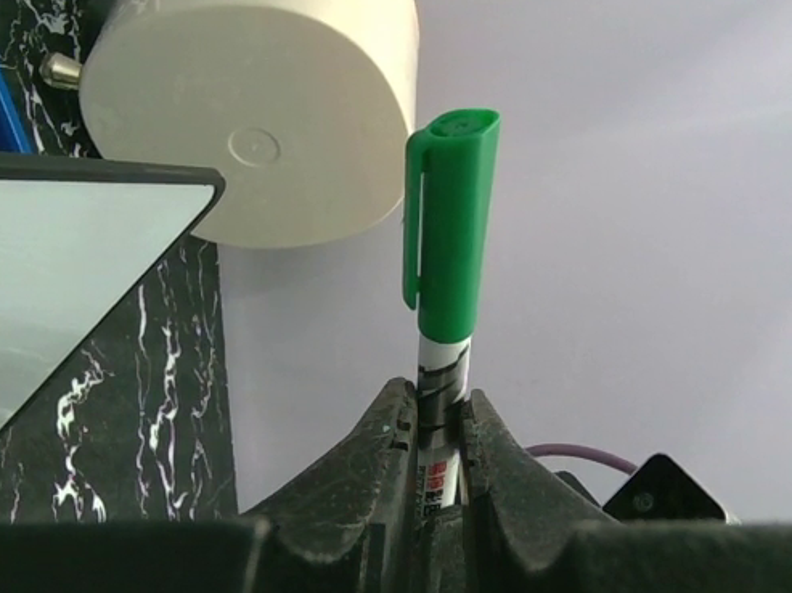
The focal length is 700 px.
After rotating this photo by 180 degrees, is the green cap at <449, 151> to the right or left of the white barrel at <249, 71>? left
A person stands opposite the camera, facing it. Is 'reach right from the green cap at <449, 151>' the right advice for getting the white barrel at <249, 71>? yes
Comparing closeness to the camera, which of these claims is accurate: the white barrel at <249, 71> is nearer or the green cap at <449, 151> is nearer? the green cap is nearer
